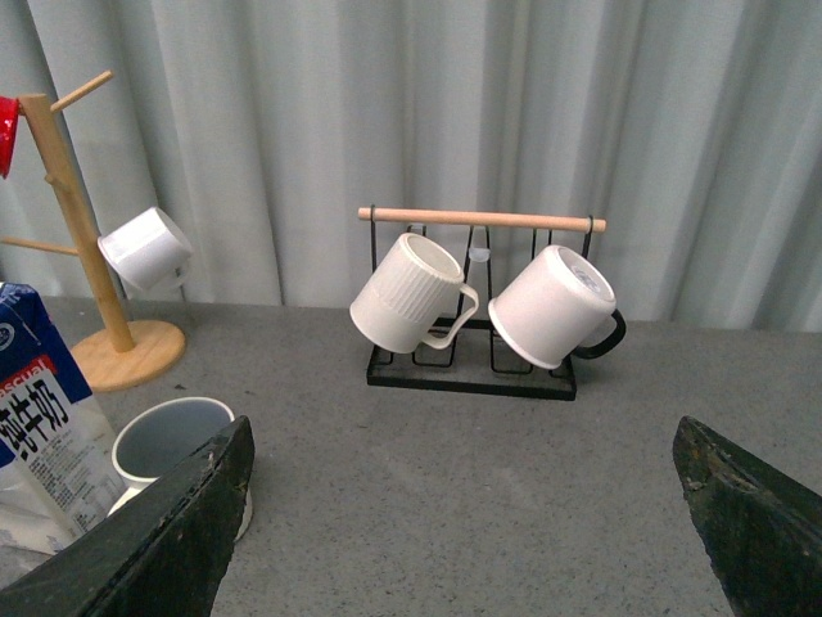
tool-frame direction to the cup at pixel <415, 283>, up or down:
Down.
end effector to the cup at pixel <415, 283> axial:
34.9 cm.
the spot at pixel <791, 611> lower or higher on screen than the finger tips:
Lower.
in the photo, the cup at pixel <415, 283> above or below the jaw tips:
Above.
